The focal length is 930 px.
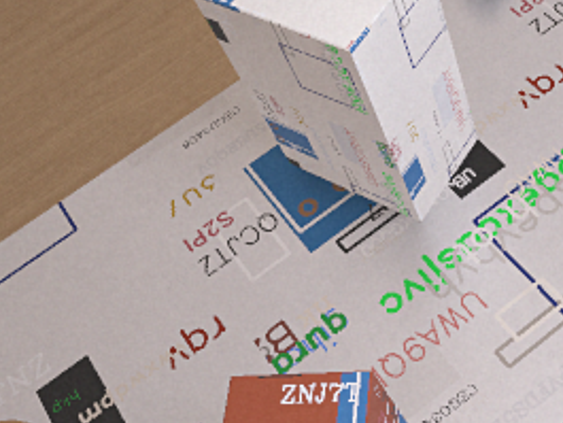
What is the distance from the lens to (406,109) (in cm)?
48.4

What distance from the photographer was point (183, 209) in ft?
2.006

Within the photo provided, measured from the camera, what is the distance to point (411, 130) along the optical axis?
496mm

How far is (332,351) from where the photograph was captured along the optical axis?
52.1cm
